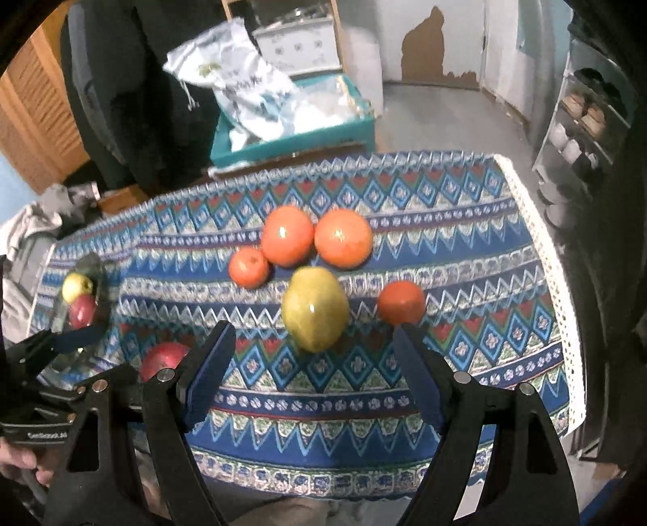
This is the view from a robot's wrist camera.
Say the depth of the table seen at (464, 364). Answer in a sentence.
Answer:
It's roughly 20.0 cm from the lens.
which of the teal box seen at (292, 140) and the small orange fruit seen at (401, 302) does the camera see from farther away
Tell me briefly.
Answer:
Probably the teal box.
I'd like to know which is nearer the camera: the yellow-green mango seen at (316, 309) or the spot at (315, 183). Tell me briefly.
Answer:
Closer: the yellow-green mango seen at (316, 309)
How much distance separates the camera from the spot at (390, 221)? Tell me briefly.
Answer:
Close to 29.9 cm.
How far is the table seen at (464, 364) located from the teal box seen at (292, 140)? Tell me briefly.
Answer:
Straight line: 46.5 cm.
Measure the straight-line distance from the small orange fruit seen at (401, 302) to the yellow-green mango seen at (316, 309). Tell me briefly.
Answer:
Roughly 7.7 cm.
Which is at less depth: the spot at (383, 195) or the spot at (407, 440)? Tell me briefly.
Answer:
the spot at (407, 440)
